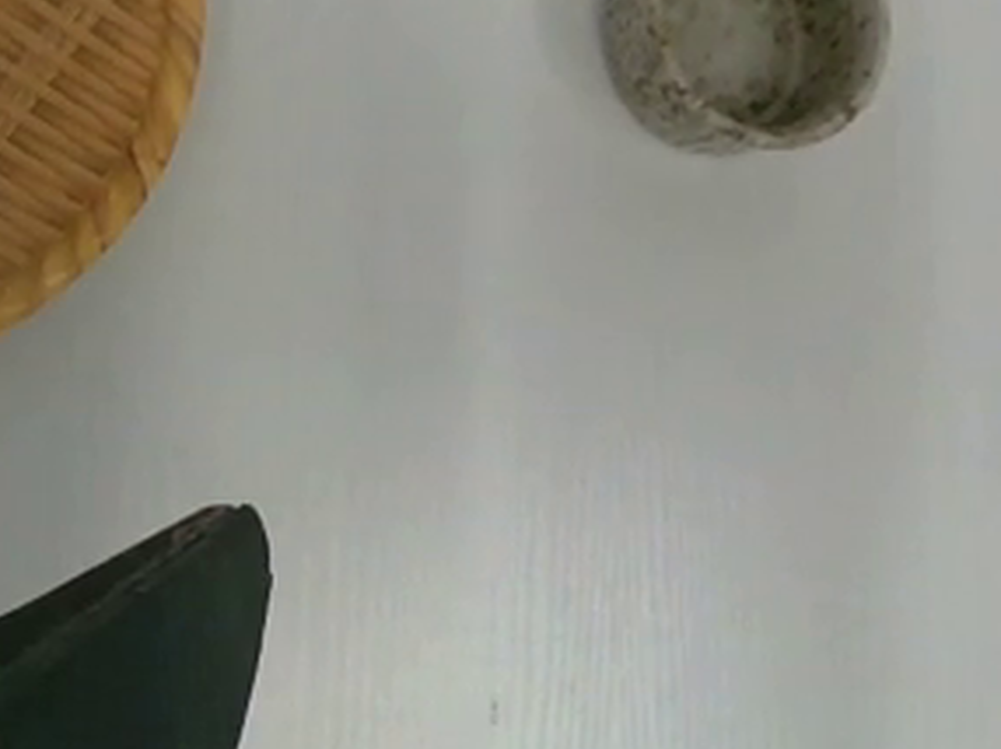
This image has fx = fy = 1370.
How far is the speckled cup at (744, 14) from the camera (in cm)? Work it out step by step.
Physical size ≈ 7.6 cm
Edge pixels: (607, 14), (887, 14)
Size in the image = 887 − 607 = 280 px
Distance from the camera = focal length × physical size ÷ size in the image = 1370 × 7.6 ÷ 280 = 37.2 cm
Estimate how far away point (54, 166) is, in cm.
30.5
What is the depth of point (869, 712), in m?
0.402
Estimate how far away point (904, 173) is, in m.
0.415
